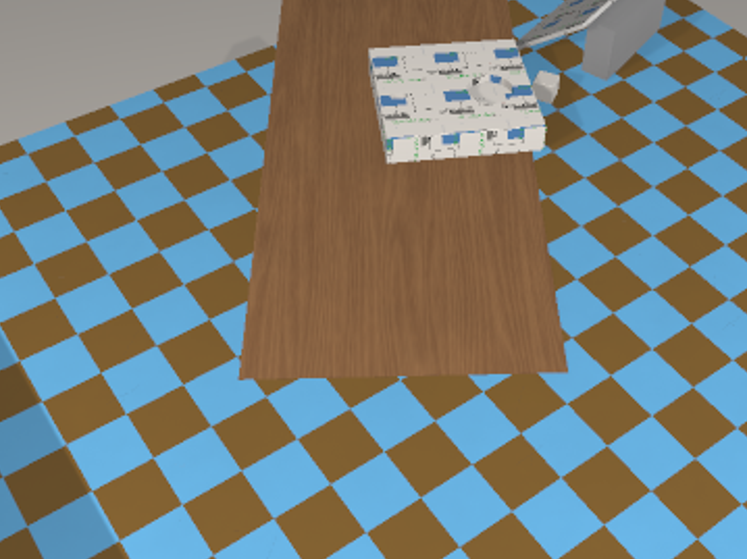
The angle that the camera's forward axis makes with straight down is 42°.
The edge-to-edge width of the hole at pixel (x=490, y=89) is 4.7 cm.
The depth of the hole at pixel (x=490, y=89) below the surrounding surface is 0.9 cm.
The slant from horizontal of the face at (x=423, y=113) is 0°.
